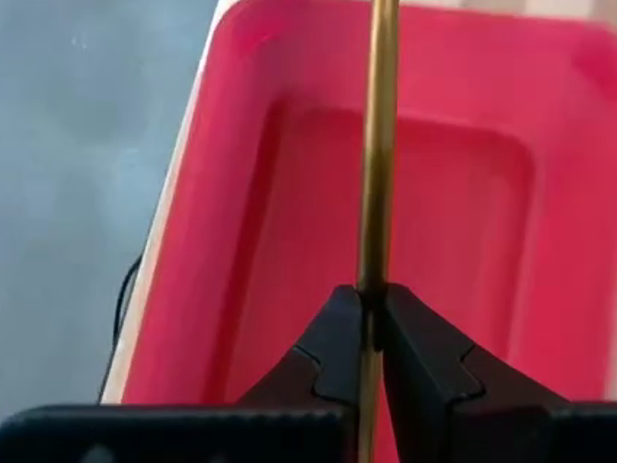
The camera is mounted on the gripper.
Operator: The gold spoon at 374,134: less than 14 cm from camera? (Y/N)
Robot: Y
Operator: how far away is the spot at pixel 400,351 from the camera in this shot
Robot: 7.9 cm
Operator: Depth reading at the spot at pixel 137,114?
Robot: 121.4 cm
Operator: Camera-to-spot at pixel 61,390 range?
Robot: 116.1 cm
